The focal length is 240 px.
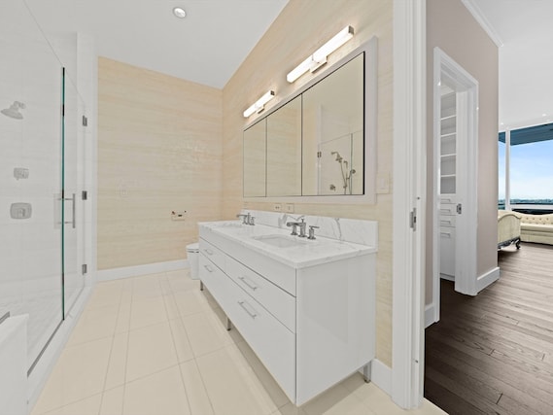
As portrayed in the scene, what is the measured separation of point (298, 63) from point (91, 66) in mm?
2346

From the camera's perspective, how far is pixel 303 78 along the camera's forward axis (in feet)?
6.22

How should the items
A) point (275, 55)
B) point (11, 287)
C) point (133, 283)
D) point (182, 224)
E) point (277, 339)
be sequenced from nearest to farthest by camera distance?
point (277, 339), point (11, 287), point (275, 55), point (133, 283), point (182, 224)

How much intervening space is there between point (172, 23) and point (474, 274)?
390cm

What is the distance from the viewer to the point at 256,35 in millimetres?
2450

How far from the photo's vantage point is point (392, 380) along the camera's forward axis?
3.99 ft

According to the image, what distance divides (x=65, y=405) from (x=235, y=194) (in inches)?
93.1

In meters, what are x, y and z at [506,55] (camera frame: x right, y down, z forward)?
(2.99, -1.97, 3.15)

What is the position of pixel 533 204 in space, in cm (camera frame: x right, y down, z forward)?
(710, -9, 675)

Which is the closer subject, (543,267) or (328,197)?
(328,197)

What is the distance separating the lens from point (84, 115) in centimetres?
256

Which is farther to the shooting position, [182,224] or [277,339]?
[182,224]

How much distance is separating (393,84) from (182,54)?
260cm

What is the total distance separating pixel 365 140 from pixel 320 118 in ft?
1.70

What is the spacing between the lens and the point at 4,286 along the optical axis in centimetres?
145

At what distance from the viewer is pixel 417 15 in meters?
1.13

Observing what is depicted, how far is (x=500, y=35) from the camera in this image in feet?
8.79

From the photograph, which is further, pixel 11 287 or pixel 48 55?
pixel 48 55

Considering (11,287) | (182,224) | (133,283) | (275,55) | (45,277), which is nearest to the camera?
(11,287)

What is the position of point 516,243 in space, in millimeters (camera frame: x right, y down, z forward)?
(4866, 727, 4931)

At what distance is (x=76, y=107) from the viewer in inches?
93.6

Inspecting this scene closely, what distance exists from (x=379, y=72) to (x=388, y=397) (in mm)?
1708

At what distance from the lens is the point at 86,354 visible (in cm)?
150
